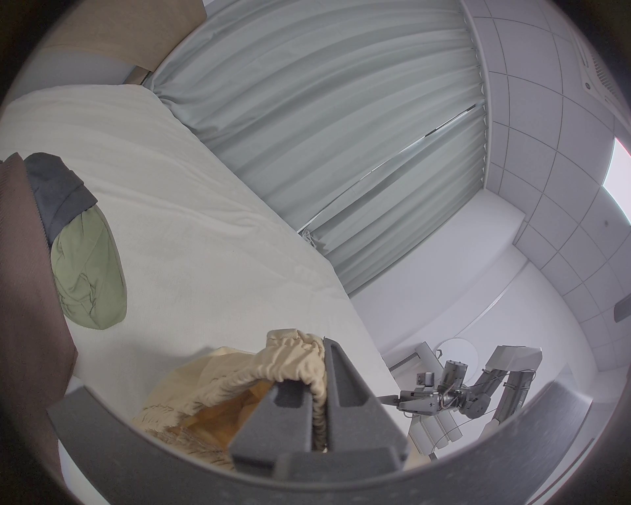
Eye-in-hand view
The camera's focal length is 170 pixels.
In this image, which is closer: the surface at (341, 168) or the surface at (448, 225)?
the surface at (341, 168)

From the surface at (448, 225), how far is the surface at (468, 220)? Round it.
0.3 m

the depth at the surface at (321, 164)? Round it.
1.1 m

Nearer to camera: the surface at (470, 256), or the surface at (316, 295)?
the surface at (316, 295)

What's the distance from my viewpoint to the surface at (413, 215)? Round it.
1.7 m

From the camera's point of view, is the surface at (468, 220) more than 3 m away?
no

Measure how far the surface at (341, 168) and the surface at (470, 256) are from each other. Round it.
2.1 m

